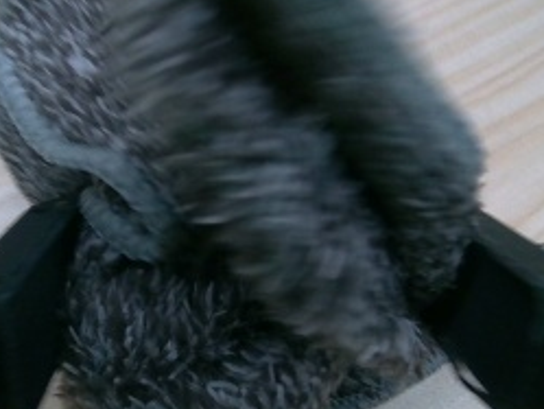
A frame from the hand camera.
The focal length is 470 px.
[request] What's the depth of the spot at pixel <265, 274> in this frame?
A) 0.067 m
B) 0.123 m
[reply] A)
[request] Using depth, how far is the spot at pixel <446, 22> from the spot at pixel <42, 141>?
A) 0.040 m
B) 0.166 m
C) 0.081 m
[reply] B)
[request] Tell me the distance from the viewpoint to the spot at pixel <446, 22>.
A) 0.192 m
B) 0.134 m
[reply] A)
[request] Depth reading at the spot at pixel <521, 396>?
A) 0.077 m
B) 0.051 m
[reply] A)
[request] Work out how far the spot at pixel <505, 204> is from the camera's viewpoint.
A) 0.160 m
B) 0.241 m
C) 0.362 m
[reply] A)
